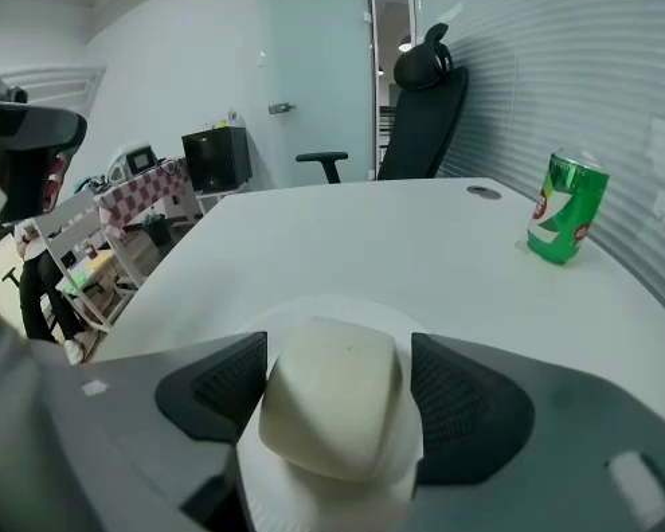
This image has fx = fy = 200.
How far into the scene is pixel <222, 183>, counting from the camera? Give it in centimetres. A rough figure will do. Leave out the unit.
149
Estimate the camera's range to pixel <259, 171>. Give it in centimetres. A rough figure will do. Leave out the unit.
176
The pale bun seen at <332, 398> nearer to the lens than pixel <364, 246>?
Yes.
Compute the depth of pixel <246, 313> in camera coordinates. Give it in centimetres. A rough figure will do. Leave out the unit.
16
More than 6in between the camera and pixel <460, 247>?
Yes.
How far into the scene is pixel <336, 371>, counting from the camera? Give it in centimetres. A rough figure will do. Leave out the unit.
7
